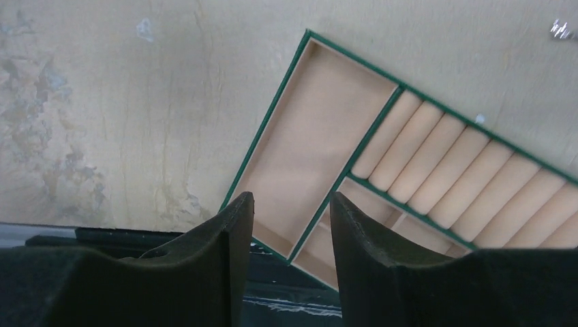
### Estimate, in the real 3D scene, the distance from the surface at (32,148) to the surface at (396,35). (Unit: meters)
0.357 meters

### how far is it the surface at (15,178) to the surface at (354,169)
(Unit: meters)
0.364 meters

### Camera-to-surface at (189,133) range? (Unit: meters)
0.250 meters

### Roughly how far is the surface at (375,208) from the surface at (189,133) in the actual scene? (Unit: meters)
0.164 meters

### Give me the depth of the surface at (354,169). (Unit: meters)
0.198 meters

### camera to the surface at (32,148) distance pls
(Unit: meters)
0.299 meters

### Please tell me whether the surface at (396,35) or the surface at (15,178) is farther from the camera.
the surface at (15,178)

